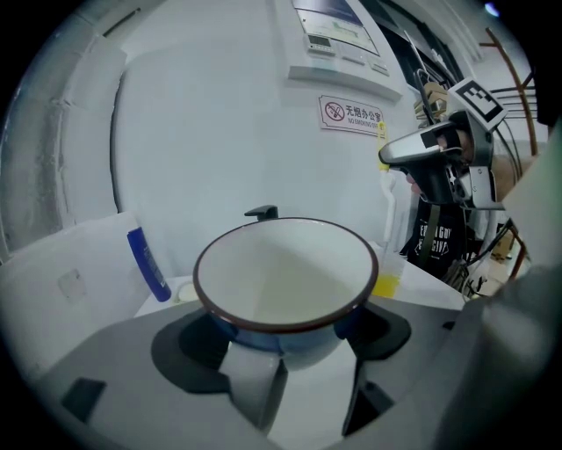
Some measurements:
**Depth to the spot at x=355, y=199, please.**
Around 38.2 cm.

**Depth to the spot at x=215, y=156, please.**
Around 30.0 cm.

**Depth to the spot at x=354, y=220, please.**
Around 40.0 cm.

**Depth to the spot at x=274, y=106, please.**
Around 28.7 cm.

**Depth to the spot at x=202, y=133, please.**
Around 27.7 cm.

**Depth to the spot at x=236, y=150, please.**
Around 30.6 cm.

